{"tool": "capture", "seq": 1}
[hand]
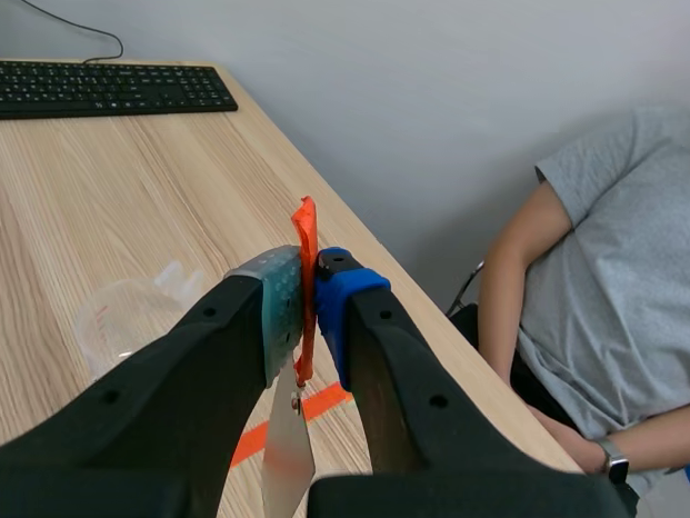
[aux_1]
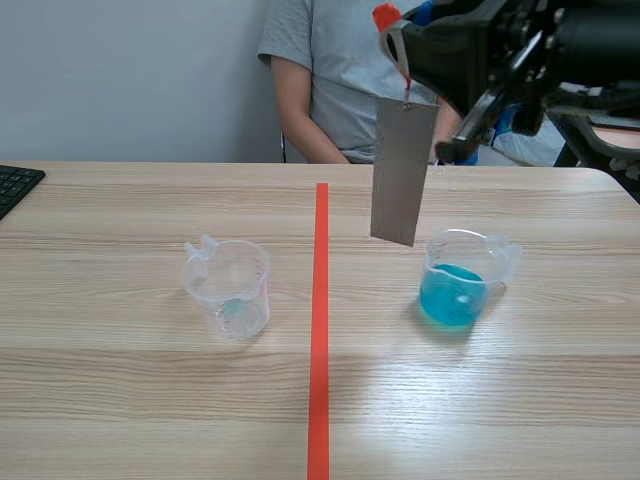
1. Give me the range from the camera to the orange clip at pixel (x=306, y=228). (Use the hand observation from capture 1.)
approx. 12 centimetres
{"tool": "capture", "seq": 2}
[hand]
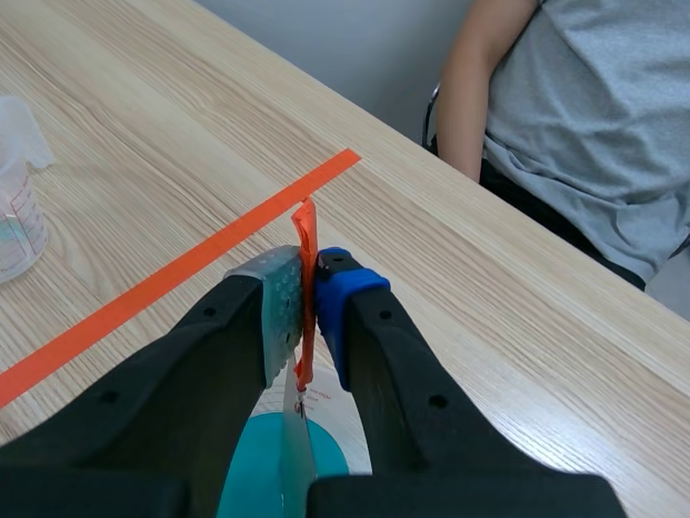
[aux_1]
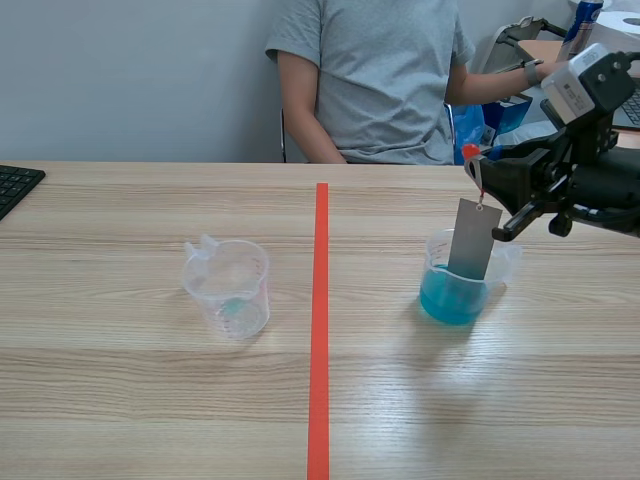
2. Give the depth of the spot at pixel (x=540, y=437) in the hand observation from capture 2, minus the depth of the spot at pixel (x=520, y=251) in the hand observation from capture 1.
-50 centimetres
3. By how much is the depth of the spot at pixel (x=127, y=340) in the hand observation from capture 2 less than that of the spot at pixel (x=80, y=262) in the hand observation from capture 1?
16 centimetres
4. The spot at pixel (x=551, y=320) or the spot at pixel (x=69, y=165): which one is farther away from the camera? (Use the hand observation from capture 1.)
the spot at pixel (x=551, y=320)
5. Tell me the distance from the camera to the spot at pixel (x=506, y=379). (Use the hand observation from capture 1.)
approx. 70 centimetres
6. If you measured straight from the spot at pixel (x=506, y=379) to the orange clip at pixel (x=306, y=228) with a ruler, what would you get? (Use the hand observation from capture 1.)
approx. 67 centimetres
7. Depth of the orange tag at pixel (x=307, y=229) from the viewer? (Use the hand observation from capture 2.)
approx. 12 centimetres
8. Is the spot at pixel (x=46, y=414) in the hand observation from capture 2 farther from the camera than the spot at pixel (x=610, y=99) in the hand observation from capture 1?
no
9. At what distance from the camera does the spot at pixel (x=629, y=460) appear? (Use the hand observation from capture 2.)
approx. 29 centimetres
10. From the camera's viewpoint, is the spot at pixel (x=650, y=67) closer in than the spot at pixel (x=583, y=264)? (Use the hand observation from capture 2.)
no
